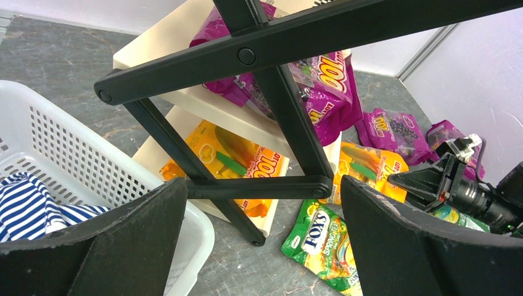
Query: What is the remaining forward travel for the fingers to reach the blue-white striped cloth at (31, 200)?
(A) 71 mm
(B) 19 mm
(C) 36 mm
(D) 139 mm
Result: A
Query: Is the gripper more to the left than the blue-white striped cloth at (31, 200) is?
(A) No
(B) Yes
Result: A
